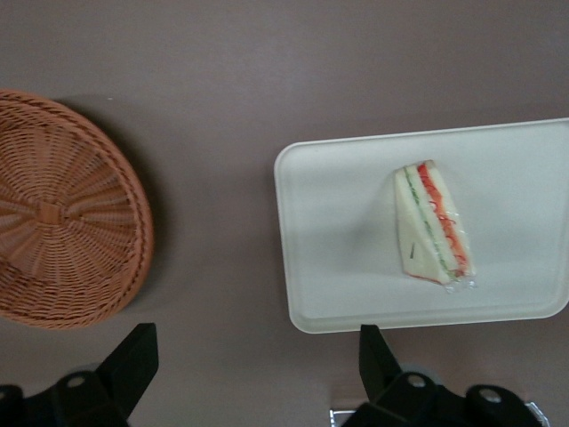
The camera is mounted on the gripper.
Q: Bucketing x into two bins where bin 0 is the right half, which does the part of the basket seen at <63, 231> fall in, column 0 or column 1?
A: Column 1
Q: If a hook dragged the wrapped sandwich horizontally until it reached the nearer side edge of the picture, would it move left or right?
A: Right
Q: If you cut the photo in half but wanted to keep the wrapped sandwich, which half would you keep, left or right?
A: Right
